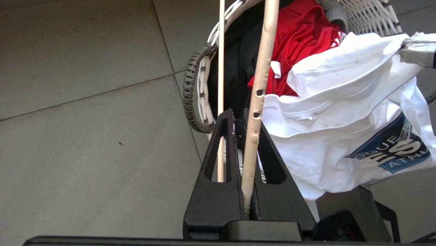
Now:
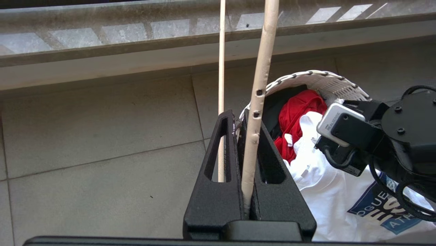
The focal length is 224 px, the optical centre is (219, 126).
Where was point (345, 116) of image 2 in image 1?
moved
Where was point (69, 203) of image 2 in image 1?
[23, 159]
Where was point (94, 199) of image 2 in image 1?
[53, 151]
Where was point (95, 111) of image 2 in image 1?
[24, 43]
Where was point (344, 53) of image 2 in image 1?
out of view
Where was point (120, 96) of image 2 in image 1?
[54, 20]
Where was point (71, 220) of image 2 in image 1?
[31, 176]
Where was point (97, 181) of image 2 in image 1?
[52, 131]
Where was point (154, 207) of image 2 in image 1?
[126, 154]
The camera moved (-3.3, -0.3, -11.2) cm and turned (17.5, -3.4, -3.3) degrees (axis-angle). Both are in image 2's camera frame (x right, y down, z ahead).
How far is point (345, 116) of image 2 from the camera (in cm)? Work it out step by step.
Match in image 1: it moved, so can't triangulate
Estimated depth ≈ 24.0 cm
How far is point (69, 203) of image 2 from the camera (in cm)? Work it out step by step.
Match in image 1: (23, 159)
Lens distortion: small
Without the rotation = (23, 159) rotated by (-17.5, 3.4, 3.3) degrees = (26, 219)
Parallax in x = 26 − 69 = -43 px
Pixels from centre = 26 − 219 = -193 px
Depth = (focal length × move right − pixels from centre × move ahead) / parallax = (224 × (-3.3) − (-193) × (-11.2)) / (-43) = (-739.2 − 2161.6) / (-43) = -2900.8 / (-43) = 67.5 cm
